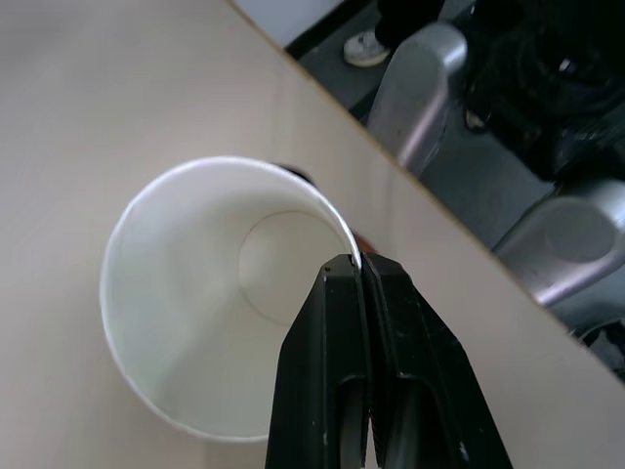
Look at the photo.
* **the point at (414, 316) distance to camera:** 0.068 m
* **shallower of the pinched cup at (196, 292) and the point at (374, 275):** the point at (374, 275)
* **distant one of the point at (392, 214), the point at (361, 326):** the point at (392, 214)
